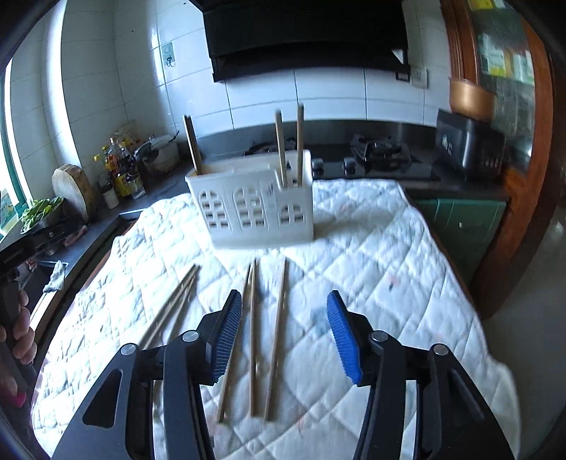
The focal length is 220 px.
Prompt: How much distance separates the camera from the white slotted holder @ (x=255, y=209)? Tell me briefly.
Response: Looks like 0.330 meters.

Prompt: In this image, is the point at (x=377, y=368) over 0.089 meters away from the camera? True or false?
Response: False

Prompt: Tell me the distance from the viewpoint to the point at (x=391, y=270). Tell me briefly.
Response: Depth: 0.298 meters.

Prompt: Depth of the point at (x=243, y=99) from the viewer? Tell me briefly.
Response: 0.873 meters from the camera.

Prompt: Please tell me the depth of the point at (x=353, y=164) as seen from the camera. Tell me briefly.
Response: 0.652 meters or so.

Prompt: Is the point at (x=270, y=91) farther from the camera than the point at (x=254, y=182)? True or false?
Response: True

